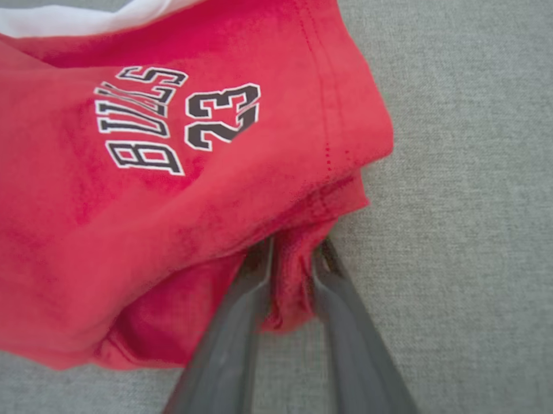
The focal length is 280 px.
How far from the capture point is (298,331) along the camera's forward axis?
9.4 cm

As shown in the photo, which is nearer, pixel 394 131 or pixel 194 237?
pixel 194 237

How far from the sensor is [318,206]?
0.086 m

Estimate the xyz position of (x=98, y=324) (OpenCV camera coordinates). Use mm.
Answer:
(-50, 33, 82)

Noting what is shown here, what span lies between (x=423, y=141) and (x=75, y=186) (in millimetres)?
126

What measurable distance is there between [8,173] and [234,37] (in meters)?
0.096

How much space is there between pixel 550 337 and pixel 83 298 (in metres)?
0.145

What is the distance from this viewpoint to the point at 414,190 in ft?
0.333

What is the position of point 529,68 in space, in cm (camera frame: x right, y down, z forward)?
(11.1, -6.1, 11.1)

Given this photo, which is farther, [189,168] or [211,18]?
[211,18]

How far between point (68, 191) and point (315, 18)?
0.382 feet

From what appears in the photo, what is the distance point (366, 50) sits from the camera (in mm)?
125

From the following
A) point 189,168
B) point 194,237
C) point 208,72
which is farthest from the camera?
point 208,72

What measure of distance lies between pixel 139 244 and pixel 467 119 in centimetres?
12.6

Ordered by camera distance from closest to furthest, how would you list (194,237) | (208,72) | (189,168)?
(194,237)
(189,168)
(208,72)

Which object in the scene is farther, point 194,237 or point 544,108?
point 544,108

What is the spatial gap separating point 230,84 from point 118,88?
41 millimetres

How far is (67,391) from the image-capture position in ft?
0.324

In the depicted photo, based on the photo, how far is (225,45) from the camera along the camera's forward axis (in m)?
0.121

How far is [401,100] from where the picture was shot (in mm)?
114

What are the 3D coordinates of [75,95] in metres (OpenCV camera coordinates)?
(-0.067, -0.037, 0.098)

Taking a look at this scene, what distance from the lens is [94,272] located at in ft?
0.275

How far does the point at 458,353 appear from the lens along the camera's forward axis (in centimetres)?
8.5
